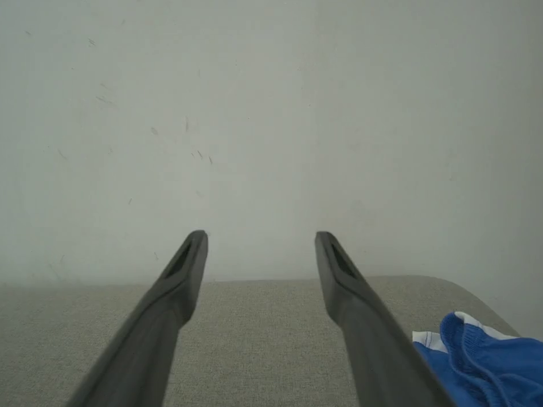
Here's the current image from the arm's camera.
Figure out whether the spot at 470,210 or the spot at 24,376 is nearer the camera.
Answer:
The spot at 24,376.
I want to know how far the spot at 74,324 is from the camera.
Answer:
372 millimetres.
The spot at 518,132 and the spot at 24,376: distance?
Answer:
791 millimetres.
